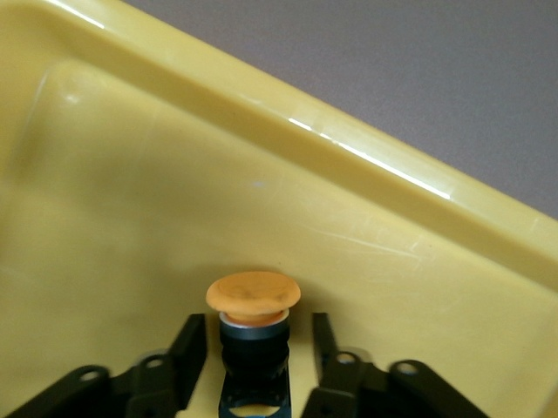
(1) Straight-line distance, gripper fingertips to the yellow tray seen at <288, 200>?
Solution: About 6.7 cm from the yellow tray seen at <288, 200>.
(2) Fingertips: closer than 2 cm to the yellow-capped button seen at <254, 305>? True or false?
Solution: False
